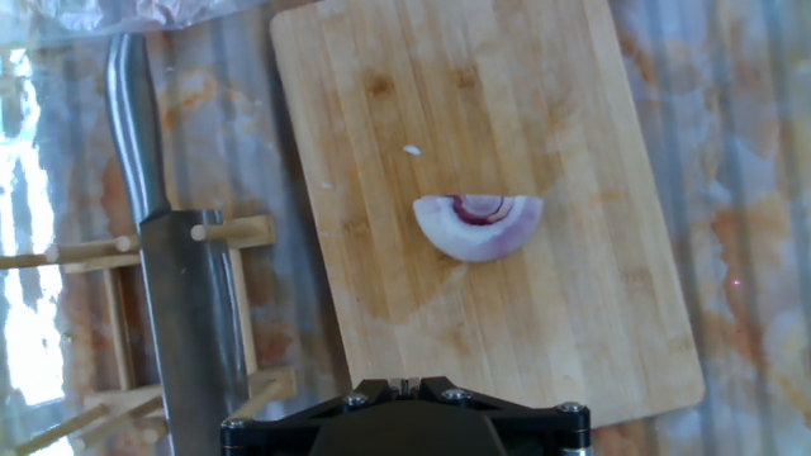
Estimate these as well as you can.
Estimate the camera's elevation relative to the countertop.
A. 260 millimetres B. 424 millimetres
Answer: B. 424 millimetres
